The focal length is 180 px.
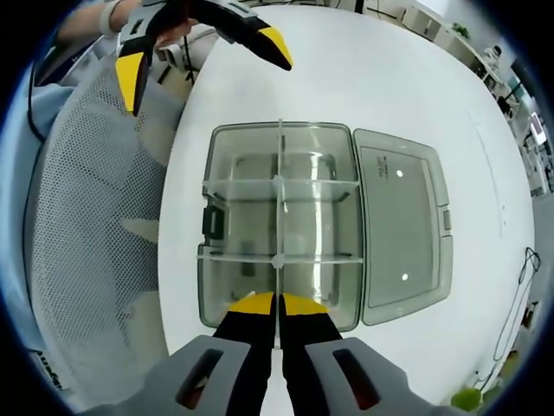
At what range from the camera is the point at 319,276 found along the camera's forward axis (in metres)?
0.157

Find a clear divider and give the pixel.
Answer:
(279, 217)

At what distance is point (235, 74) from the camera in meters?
0.215

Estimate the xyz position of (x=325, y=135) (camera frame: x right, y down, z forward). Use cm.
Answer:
(4.2, -6.7, 14.6)

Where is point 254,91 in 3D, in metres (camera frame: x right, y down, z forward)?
(-0.030, -0.159, 0.204)

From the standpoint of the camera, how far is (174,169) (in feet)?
0.618

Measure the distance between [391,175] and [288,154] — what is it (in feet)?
0.342

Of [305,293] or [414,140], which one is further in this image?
[414,140]

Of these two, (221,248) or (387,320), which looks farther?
(221,248)

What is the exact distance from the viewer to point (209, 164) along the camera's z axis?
0.135 metres

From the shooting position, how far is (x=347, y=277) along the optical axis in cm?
13.7

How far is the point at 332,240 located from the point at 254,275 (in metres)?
0.078

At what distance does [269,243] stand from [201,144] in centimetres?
13.8

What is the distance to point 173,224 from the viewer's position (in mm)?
176

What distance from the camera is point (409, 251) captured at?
133mm

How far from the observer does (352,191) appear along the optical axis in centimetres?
13.7

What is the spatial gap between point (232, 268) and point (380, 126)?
234mm
